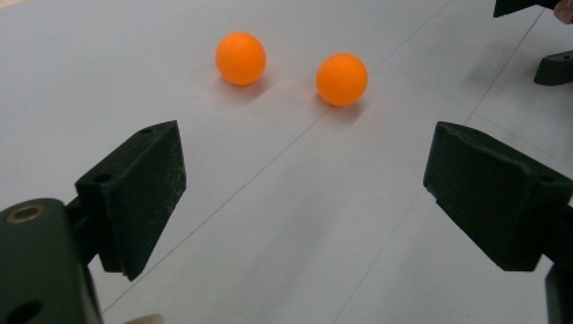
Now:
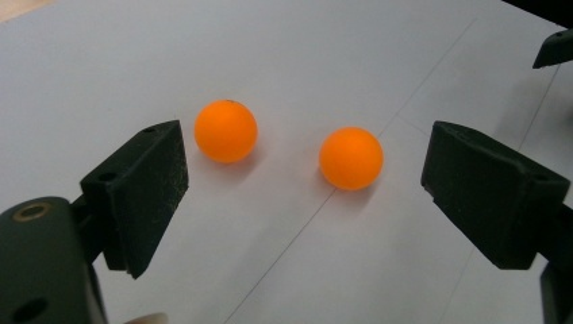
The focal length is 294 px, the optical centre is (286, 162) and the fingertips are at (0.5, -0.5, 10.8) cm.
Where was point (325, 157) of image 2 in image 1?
[321, 78]
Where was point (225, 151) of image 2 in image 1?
[239, 76]
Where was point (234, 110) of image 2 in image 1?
[247, 39]
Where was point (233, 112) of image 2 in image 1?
[246, 41]
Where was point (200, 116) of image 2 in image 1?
[221, 44]
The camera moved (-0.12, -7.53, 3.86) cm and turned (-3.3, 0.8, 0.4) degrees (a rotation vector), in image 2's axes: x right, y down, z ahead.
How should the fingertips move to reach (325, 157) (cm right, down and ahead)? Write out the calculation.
Same point in image 1: (321, 78)
Lens distortion: small
Without the rotation = (321, 78) rotated by (3.3, -0.8, -0.4) degrees = (317, 59)
Parallax in y = 59 - 157 = -98 px
Pixels from centre = 59 - 162 = -103 px
Depth = (focal length * move down - pixels from centre * move ahead) / parallax = (294 * (-7.53) - (-103) * 3.86) / (-98) = (-2213.82 - (-397.58)) / (-98) = -1816.24 / (-98) = 18.5 cm
Right of the camera = (x - centre x) * depth / focal length = (325 - 286) * 18.5 / 294 = 2.5 cm
Down from the camera = (y - centre y) * depth / focal length = (157 - 162) * 18.5 / 294 = -0.3 cm
Offset = (right, down, depth) - fingertips = (2.5, -0.3, 18.5) - (0.5, -0.5, 10.8) = (2.0, 0.2, 7.7) cm
Between the fingers? no
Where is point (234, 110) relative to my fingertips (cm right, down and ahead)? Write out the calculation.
Same point in image 1: (247, 39)
Lens distortion: small
Without the rotation = (247, 39) rotated by (3.3, -0.8, -0.4) degrees = (241, 19)
Parallax in y = 19 - 110 = -91 px
Pixels from centre = 19 - 162 = -143 px
Depth = (focal length * move down - pixels from centre * move ahead) / parallax = (294 * (-7.53) - (-143) * 3.86) / (-91) = (-2213.82 - (-551.98)) / (-91) = -1661.84 / (-91) = 18.3 cm
Right of the camera = (x - centre x) * depth / focal length = (234 - 286) * 18.3 / 294 = -3.2 cm
Down from the camera = (y - centre y) * depth / focal length = (110 - 162) * 18.3 / 294 = -3.2 cm
Offset = (right, down, depth) - fingertips = (-3.2, -3.2, 18.3) - (0.5, -0.5, 10.8) = (-3.7, -2.7, 7.5) cm
Between the fingers? no
